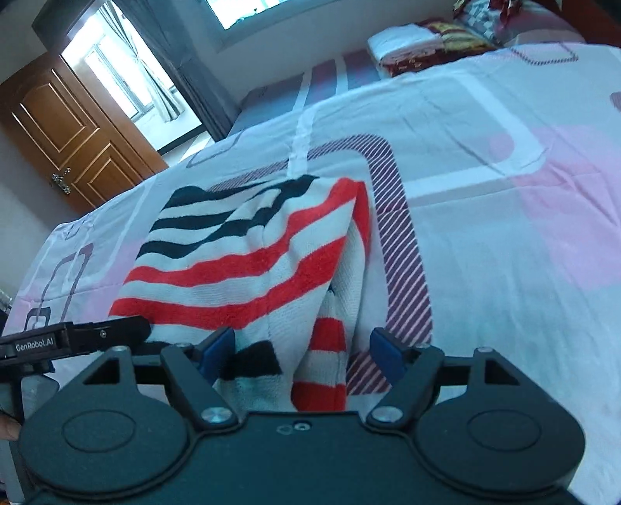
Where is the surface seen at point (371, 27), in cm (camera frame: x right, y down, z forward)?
(38.6, -138.5, 124.5)

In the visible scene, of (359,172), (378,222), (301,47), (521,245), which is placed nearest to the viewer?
(521,245)

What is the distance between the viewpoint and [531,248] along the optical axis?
14.2 centimetres

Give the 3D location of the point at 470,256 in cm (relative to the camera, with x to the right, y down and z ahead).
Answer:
(10.3, -0.5, 16.1)

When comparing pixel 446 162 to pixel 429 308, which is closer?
pixel 429 308

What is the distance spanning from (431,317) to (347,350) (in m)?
0.052

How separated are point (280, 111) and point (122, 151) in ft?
4.858

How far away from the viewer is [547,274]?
129 millimetres

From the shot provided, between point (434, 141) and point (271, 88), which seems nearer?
point (434, 141)

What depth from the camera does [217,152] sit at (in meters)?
0.433

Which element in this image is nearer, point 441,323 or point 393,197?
point 441,323

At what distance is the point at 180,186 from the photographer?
1.363 feet

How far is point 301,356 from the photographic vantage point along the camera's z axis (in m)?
0.149

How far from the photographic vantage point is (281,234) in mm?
216

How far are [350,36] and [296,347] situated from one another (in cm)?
182.6

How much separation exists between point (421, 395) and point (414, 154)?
8.89 inches

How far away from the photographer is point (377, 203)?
0.219 metres

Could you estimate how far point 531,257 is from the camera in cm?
13.9

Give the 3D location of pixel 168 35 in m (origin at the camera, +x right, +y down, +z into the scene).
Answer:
(-0.817, -1.360, 1.180)

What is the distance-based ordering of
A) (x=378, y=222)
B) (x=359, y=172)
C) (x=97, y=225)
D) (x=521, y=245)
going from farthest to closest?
(x=97, y=225) → (x=359, y=172) → (x=378, y=222) → (x=521, y=245)

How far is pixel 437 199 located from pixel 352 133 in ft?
0.484

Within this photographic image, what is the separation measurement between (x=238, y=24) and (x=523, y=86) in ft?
5.753

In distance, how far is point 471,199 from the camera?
182 mm
